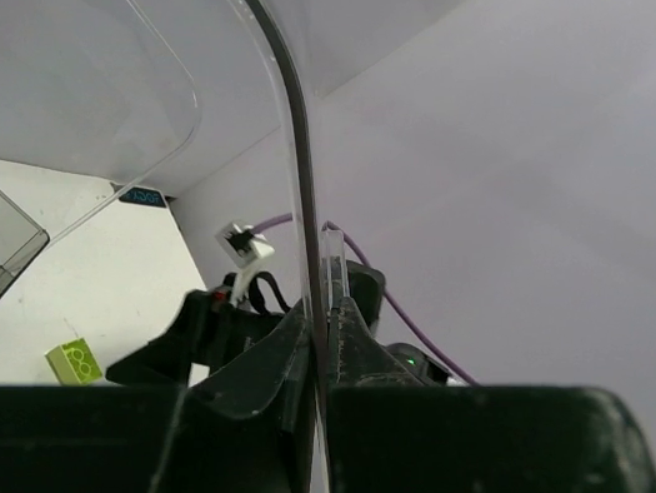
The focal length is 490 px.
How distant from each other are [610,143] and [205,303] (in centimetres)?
58.3

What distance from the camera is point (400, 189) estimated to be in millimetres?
767

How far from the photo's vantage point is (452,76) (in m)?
0.742

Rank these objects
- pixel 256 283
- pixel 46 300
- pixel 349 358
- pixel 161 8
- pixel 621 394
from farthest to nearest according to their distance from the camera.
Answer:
pixel 621 394
pixel 46 300
pixel 161 8
pixel 256 283
pixel 349 358

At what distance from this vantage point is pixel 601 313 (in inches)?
25.91

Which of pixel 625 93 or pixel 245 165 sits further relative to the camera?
pixel 245 165

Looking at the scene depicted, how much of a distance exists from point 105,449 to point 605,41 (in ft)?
2.650

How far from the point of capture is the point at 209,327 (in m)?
0.411

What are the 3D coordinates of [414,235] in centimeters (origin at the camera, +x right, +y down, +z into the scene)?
(13.4, -1.6, 75.7)

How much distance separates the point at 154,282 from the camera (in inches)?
27.89

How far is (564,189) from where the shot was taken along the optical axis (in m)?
0.681

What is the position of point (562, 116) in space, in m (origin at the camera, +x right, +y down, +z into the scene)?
(0.334, -0.184, 0.684)

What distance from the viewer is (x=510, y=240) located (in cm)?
70.6

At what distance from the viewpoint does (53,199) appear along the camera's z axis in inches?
24.44

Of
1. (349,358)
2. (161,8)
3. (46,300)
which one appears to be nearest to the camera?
(349,358)

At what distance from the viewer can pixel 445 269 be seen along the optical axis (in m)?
0.739

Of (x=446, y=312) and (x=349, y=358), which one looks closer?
(x=349, y=358)

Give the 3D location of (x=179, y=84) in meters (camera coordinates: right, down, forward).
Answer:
(-0.183, -0.200, 0.611)

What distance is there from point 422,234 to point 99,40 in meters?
0.491

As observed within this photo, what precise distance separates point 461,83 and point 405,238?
0.249 metres

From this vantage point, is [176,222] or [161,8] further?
[176,222]

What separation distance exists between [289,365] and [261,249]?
361mm

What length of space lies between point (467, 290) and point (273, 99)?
41.2cm
